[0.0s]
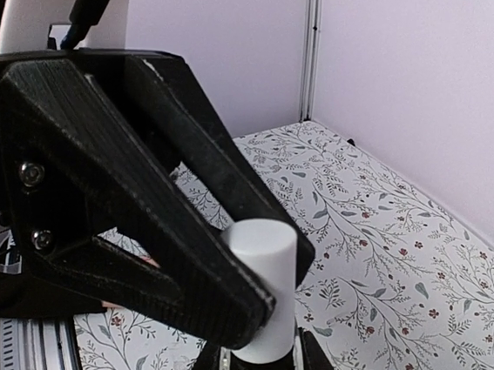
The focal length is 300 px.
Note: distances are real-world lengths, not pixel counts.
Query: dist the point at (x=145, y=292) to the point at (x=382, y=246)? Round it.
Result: about 0.48 m
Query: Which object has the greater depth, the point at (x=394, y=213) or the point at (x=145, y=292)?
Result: the point at (x=394, y=213)
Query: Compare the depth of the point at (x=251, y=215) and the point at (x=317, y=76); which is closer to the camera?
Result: the point at (x=251, y=215)
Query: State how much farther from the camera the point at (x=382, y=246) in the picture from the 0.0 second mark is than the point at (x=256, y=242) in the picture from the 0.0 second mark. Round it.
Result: about 0.41 m
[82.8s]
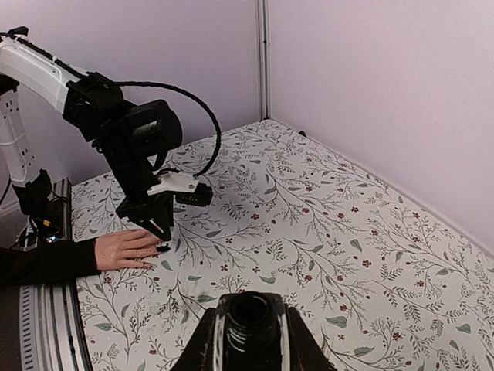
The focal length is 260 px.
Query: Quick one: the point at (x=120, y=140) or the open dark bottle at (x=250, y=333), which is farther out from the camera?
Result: the point at (x=120, y=140)
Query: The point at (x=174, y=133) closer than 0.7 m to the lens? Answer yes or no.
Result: yes
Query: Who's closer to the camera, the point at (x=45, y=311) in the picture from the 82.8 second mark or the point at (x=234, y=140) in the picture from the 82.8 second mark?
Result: the point at (x=45, y=311) in the picture from the 82.8 second mark
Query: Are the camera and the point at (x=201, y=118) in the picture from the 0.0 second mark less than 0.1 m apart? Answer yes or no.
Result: yes
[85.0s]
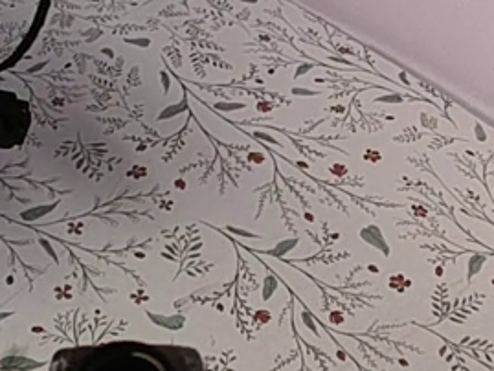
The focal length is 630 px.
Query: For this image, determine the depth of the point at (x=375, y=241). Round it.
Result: about 0.49 m
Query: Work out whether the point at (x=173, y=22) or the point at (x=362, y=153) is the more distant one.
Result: the point at (x=173, y=22)
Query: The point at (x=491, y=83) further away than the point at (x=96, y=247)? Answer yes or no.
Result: yes
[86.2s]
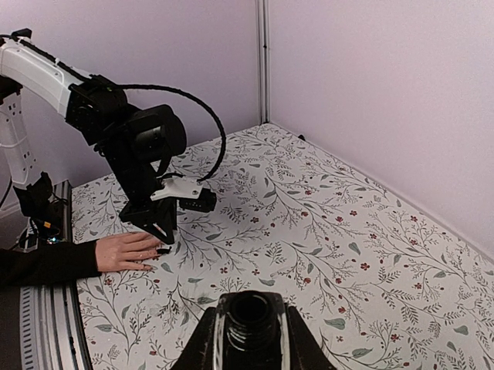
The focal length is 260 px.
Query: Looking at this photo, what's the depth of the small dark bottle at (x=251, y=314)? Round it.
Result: about 0.08 m
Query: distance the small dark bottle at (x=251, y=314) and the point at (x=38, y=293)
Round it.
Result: about 0.53 m
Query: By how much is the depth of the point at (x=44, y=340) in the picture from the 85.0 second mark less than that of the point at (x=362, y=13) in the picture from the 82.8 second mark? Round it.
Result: 0.08 m
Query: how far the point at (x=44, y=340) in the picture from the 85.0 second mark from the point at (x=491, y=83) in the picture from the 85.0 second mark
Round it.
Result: about 0.49 m
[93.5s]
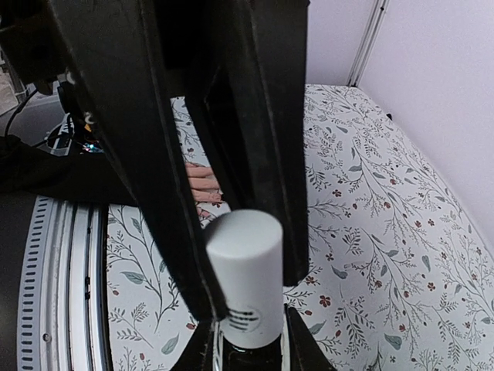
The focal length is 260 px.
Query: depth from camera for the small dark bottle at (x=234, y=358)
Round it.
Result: about 0.06 m
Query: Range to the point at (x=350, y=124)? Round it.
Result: about 0.61 m
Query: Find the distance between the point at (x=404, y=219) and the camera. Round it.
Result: about 0.42 m
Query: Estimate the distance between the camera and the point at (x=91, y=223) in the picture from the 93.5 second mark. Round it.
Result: about 0.35 m
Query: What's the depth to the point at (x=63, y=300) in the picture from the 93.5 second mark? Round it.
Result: about 0.26 m
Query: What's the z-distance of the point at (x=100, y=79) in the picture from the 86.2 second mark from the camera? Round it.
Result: about 0.31 m
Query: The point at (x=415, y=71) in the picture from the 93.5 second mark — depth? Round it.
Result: about 0.57 m
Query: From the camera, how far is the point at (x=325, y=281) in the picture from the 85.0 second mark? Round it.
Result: about 0.46 m
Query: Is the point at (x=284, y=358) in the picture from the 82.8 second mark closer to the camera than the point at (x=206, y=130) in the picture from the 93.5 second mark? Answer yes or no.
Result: yes
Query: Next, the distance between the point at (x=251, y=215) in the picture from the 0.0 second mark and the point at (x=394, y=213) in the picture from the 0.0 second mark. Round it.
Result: about 0.54 m
